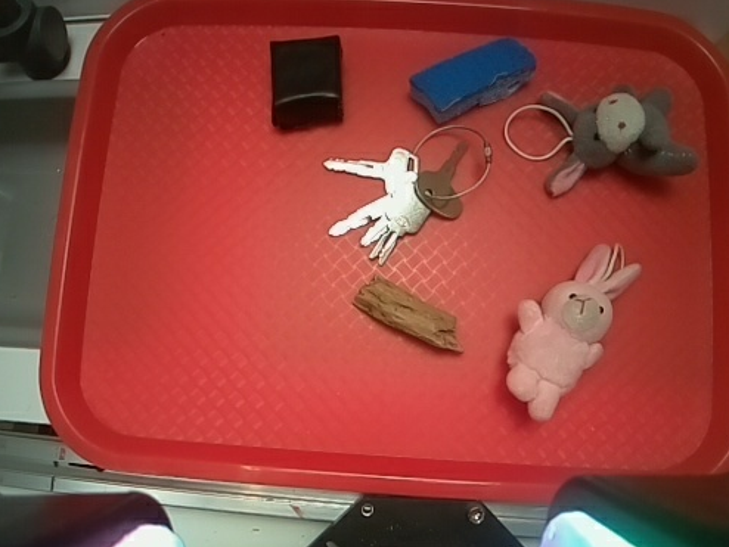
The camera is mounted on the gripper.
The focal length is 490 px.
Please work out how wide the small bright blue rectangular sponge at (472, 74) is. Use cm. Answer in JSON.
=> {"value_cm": 3.4}
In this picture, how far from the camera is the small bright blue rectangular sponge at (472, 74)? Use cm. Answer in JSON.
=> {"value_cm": 27.7}
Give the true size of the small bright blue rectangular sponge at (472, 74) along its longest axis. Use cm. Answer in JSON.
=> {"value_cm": 7.4}
